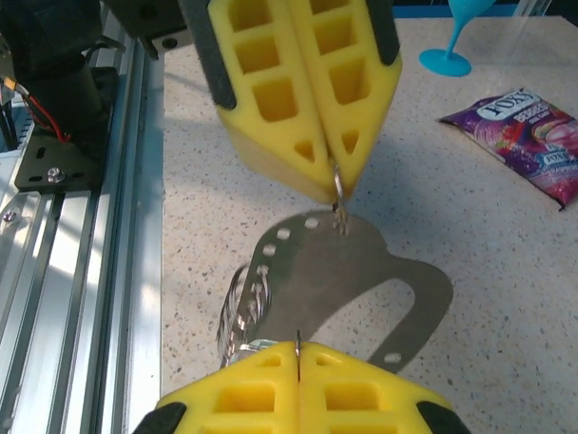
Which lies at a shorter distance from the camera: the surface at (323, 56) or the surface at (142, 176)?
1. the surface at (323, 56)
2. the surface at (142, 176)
1

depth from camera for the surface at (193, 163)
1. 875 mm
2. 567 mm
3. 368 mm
3

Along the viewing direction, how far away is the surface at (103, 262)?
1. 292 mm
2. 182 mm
1

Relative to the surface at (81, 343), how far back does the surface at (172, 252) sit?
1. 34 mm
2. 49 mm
2

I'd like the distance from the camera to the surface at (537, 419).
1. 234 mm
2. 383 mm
1

